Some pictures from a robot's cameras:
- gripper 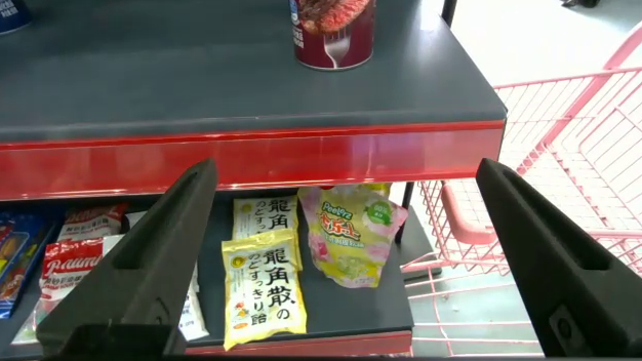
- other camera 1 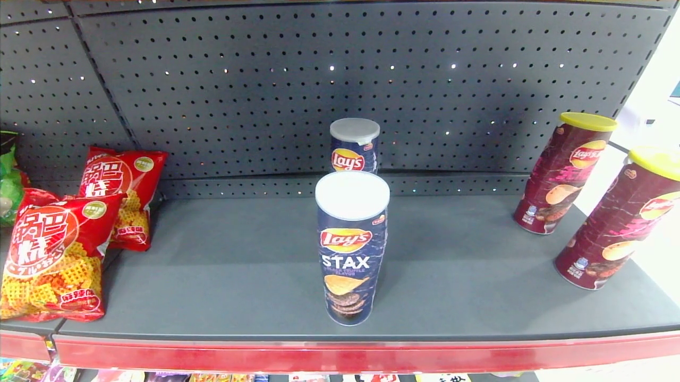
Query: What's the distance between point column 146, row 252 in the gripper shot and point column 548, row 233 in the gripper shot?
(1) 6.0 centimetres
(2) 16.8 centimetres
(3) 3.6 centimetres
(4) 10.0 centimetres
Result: 4
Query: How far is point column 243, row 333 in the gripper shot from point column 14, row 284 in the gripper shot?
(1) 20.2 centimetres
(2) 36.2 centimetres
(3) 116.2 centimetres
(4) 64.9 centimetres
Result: 2
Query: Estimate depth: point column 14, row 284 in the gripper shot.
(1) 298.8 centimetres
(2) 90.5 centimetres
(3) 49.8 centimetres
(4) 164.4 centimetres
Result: 3
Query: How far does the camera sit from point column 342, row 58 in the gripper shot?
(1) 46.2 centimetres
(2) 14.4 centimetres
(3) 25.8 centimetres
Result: 3
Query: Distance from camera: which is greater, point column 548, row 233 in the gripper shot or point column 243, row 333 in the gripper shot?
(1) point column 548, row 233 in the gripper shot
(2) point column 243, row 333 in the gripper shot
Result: 2
